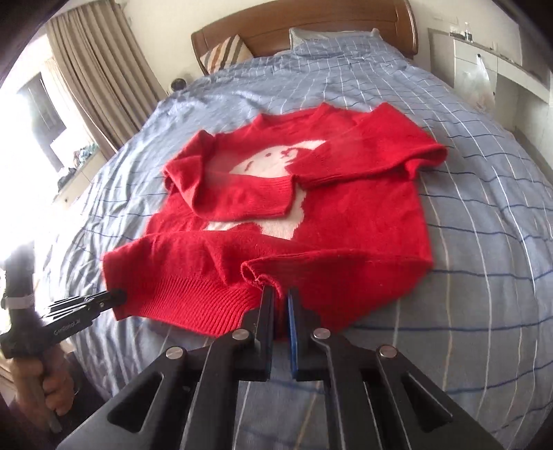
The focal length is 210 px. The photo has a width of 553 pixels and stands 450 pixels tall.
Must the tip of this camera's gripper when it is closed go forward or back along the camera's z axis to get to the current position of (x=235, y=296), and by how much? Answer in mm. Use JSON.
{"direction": "forward", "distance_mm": 22}

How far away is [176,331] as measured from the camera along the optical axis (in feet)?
0.563

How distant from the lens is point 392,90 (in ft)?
1.311

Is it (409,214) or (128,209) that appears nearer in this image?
(409,214)

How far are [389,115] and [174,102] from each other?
1155mm

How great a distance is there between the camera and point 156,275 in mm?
185

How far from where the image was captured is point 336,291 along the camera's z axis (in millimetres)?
129

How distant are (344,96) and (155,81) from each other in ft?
7.837

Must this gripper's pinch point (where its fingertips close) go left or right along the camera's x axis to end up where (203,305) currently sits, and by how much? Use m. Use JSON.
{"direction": "left", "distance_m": 0.063}

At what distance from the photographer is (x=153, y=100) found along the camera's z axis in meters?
1.659

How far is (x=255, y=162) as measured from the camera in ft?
1.019

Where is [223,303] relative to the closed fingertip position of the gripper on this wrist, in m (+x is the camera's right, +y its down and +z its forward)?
(-0.044, 0.014, 0.025)

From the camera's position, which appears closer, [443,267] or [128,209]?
[443,267]

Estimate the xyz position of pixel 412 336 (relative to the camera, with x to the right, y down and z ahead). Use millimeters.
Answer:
(98, 73, 122)

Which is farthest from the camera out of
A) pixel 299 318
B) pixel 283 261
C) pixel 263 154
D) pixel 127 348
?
pixel 263 154

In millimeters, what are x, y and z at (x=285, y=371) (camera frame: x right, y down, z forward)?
(4, 97, 131)

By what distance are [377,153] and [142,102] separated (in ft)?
7.900

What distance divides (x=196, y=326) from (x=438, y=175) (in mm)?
318

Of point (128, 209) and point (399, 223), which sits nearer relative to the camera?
point (399, 223)

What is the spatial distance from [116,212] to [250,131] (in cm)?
34.2

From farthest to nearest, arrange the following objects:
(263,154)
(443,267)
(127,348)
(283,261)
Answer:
(263,154) → (127,348) → (443,267) → (283,261)

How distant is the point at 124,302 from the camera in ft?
0.567

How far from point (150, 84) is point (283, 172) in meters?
2.480

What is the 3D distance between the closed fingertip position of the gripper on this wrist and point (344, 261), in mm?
45

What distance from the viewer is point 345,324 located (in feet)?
0.429

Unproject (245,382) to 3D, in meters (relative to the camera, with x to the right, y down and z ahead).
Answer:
(-0.025, 0.110, 0.132)

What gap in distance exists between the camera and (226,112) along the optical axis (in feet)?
1.785
